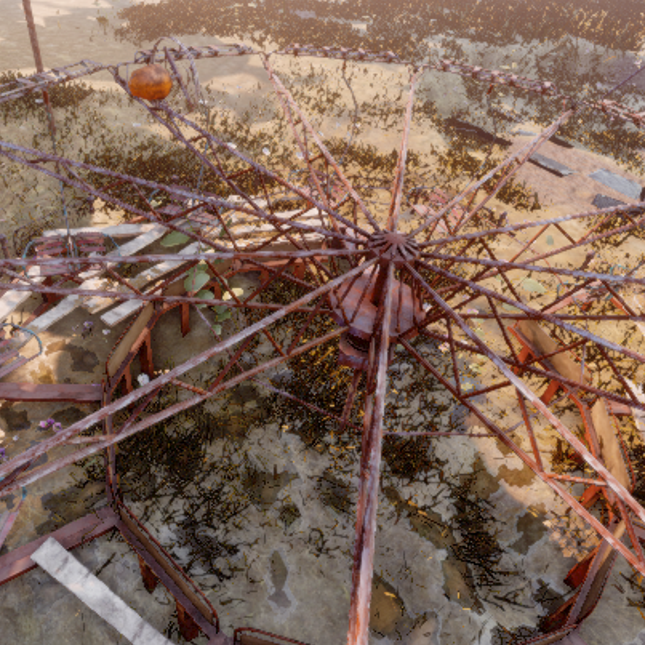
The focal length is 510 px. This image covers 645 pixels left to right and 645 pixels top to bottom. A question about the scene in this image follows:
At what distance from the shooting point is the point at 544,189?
15813 mm

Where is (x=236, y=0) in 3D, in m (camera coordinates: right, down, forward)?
(-4.38, -16.05, 24.92)

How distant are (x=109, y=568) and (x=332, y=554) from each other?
280 cm

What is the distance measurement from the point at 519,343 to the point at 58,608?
27.6ft

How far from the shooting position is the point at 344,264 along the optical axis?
36.1 feet

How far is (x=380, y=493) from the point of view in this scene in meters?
7.19

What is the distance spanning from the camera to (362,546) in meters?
3.04

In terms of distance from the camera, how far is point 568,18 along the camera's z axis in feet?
92.8

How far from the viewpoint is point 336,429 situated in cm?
778

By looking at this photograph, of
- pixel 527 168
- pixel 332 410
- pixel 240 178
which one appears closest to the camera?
pixel 332 410

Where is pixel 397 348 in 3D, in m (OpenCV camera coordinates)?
(1.20, 0.42, 8.59)

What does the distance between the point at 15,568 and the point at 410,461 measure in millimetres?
5087

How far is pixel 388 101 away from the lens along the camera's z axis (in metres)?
17.2

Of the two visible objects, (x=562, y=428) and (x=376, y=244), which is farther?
(x=376, y=244)

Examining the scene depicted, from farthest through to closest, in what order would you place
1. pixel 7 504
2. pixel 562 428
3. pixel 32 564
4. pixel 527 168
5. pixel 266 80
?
pixel 266 80
pixel 527 168
pixel 7 504
pixel 32 564
pixel 562 428

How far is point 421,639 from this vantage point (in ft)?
20.7

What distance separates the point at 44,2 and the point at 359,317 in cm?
2476

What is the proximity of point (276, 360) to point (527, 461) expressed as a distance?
7.19 ft

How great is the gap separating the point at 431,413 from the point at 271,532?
311 cm

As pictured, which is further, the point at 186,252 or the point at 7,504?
the point at 186,252

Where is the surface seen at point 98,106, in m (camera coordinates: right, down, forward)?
(-6.48, -6.22, 14.07)

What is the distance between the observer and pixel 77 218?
10.2m

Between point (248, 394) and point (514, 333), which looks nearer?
point (248, 394)
